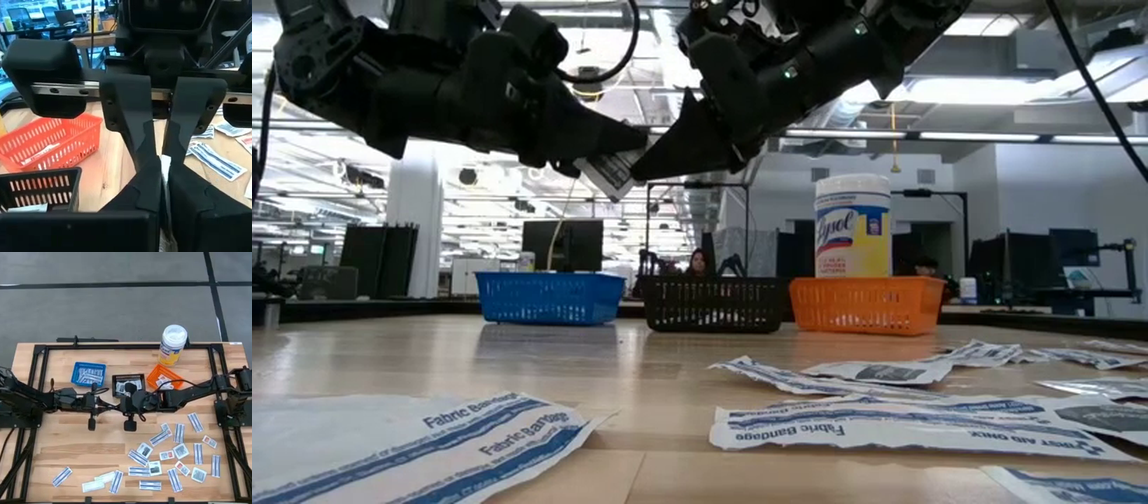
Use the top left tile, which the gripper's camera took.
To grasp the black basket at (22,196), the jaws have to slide left.
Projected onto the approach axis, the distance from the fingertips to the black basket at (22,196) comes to 5.6 in.
